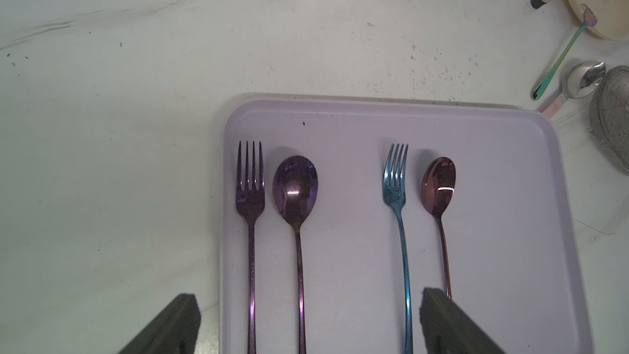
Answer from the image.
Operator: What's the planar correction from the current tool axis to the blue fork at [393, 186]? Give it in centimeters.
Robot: Aligning the claw with the blue fork at [393, 186] in the gripper's own frame takes 10.0 cm right and 6.1 cm down.
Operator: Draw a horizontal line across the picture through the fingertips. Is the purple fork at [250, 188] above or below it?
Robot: The purple fork at [250, 188] appears above the fingertips in the picture.
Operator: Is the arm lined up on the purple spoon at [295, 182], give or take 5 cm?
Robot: Yes
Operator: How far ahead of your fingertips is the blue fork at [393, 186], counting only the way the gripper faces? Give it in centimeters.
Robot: Around 15.4 cm to go.
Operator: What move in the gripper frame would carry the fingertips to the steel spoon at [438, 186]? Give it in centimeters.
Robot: It's 14.3 cm right, 6.0 cm down and 15.3 cm forward.
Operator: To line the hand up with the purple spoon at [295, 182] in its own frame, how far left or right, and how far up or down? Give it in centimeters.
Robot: You'd move 0.4 cm right and 3.5 cm down.
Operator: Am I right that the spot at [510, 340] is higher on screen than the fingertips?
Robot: No.
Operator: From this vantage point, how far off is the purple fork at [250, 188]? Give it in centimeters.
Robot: Depth: 22.4 cm.
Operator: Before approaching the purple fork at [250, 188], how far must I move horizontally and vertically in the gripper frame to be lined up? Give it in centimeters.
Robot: The sideways and vertical offset from the gripper's axis to the purple fork at [250, 188] is 3.4 cm left and 4.1 cm down.
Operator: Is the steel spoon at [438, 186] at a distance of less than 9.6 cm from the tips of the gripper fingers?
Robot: No
